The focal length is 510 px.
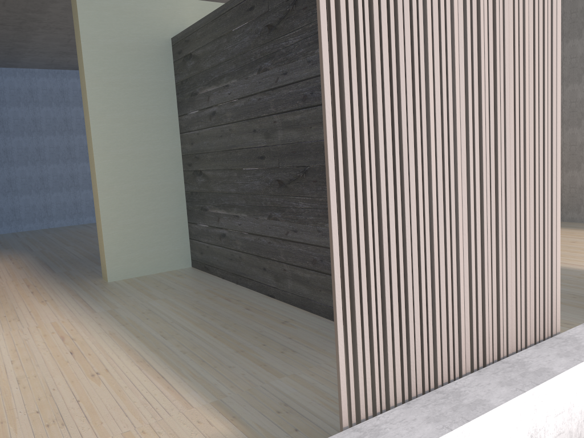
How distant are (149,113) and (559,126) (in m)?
3.58

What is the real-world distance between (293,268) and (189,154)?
6.00 ft

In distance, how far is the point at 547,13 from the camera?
1.81 meters

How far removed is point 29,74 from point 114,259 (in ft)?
19.1

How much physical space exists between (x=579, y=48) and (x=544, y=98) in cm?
481

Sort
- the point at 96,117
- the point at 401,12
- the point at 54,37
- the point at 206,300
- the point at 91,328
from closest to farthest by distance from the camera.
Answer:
the point at 401,12 < the point at 91,328 < the point at 206,300 < the point at 96,117 < the point at 54,37

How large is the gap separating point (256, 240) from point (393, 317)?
2.32 m

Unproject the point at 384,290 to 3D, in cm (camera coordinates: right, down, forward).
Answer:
(27, 21, 147)

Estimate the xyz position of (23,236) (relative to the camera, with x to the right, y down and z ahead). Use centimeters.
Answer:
(-430, 28, 809)

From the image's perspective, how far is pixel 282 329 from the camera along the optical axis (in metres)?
2.97

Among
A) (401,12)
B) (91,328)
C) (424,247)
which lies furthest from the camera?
(91,328)

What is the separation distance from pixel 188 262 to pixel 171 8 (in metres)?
2.35

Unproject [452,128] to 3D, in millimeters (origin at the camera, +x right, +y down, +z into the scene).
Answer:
(497, -280, 1566)

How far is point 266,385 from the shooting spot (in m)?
2.26

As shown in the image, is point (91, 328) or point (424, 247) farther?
point (91, 328)

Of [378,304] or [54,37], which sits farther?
[54,37]

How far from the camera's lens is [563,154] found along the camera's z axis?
19.9ft

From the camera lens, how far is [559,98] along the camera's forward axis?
6.18ft

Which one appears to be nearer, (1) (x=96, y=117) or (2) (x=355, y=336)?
(2) (x=355, y=336)

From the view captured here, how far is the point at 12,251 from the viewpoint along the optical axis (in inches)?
261

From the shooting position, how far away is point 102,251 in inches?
178

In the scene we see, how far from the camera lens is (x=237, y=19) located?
358cm

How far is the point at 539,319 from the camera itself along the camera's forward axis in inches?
75.9
